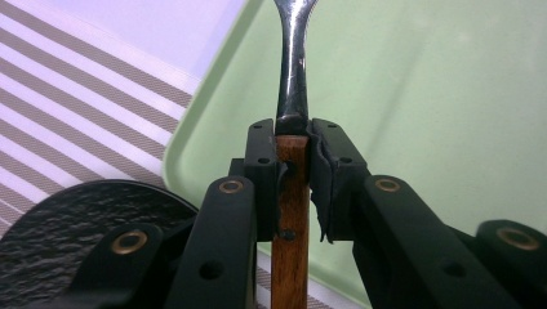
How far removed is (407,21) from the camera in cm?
21.0

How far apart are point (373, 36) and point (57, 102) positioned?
0.261m

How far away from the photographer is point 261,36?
0.716ft

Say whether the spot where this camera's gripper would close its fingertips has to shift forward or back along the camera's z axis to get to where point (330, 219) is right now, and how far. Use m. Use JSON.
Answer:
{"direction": "back", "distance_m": 0.030}

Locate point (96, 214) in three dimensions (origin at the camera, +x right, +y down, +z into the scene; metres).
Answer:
(-0.129, 0.043, 0.201)

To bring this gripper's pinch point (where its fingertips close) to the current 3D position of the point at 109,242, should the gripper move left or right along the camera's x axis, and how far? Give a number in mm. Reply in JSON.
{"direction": "left", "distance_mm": 45}

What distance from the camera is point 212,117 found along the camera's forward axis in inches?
8.47

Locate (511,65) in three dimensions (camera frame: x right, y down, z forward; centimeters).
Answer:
(17.1, -6.5, 20.0)

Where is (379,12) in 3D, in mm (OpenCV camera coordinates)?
(81, -109, 212)

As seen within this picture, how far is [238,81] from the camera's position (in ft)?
0.710

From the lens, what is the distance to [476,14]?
0.206 metres

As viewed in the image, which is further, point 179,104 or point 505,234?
point 179,104

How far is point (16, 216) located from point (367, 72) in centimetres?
29.9

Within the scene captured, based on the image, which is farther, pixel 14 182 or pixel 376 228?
pixel 14 182

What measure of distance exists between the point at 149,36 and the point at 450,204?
266 mm

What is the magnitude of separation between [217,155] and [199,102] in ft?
0.138

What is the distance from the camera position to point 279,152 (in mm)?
96

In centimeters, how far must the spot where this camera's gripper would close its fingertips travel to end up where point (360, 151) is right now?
10.6

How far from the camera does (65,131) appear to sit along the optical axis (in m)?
0.229

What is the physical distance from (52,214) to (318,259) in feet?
0.635

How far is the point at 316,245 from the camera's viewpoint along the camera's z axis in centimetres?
19.9

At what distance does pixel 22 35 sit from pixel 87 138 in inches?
4.44

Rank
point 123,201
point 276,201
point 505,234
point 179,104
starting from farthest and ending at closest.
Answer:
point 179,104, point 123,201, point 276,201, point 505,234

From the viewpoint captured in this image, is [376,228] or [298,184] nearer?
[376,228]

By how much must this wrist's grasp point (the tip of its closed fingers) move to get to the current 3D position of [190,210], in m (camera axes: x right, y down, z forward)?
(-0.066, 0.036, 0.078)

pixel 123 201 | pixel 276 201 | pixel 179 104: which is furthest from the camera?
pixel 179 104

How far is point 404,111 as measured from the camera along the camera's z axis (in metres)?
0.204
